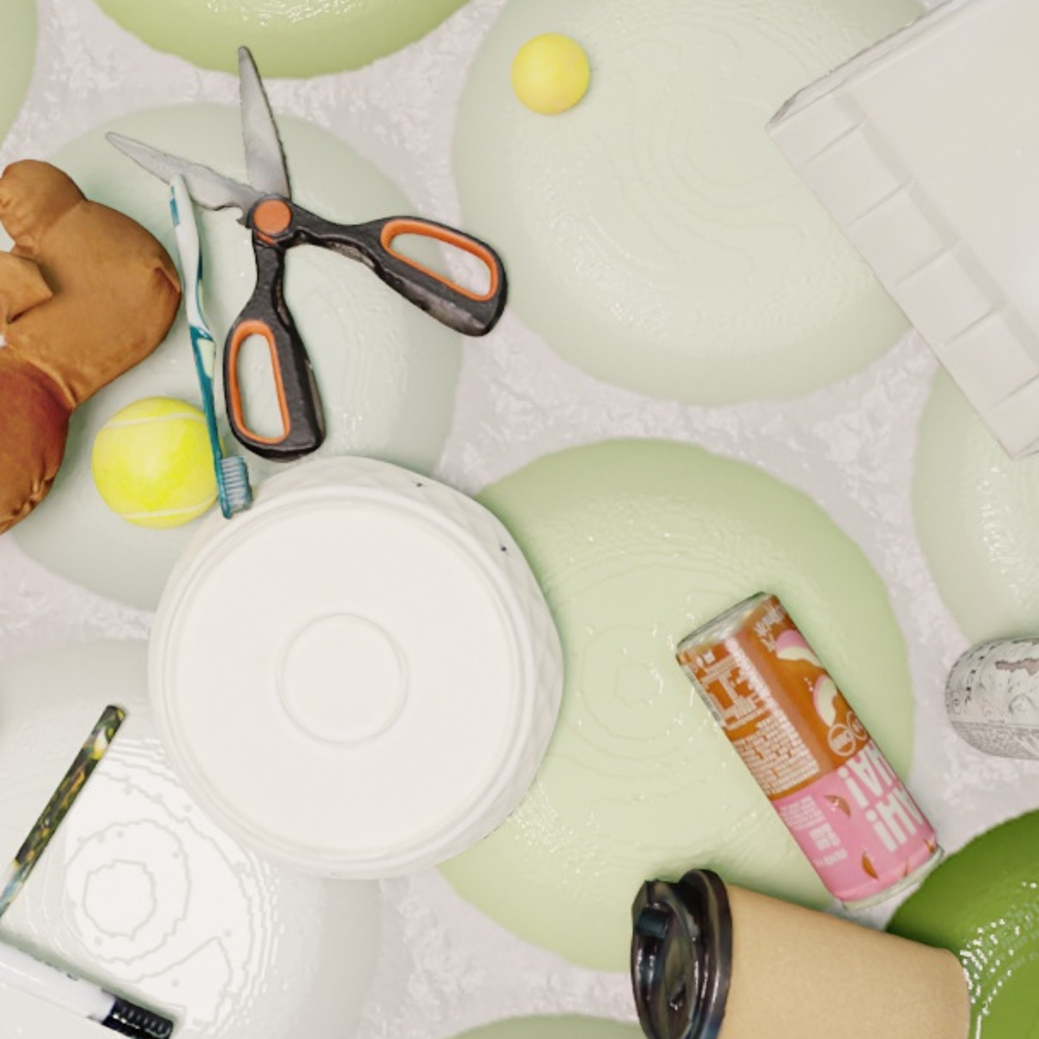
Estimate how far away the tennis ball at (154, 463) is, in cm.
77.4
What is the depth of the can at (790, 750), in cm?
74.9
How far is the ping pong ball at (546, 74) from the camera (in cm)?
80.4
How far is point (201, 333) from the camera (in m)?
0.763
